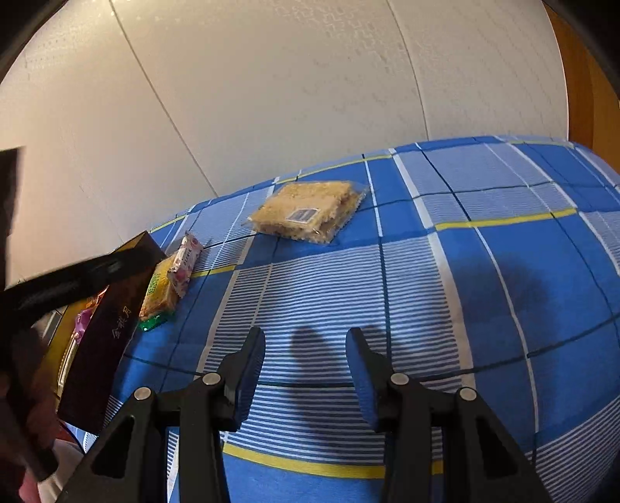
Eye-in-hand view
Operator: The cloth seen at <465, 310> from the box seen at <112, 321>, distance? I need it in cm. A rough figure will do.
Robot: 32
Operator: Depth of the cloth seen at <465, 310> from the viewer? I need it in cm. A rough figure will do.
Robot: 11
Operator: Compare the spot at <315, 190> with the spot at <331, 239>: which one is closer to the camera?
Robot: spot at <331, 239>
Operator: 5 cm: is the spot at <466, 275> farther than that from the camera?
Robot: yes
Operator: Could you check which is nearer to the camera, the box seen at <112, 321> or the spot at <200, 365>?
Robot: spot at <200, 365>
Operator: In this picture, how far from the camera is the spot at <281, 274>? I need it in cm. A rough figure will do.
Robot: 19
